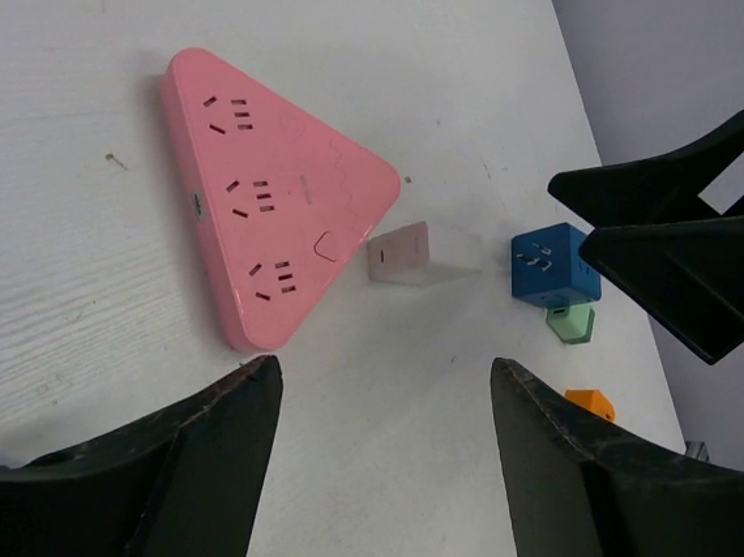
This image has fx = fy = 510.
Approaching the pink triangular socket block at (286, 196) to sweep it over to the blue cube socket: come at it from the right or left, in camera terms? left
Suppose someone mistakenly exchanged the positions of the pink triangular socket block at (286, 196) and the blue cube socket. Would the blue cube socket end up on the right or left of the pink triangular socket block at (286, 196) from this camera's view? left
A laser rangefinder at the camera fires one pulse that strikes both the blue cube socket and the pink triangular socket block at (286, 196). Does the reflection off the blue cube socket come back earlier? no
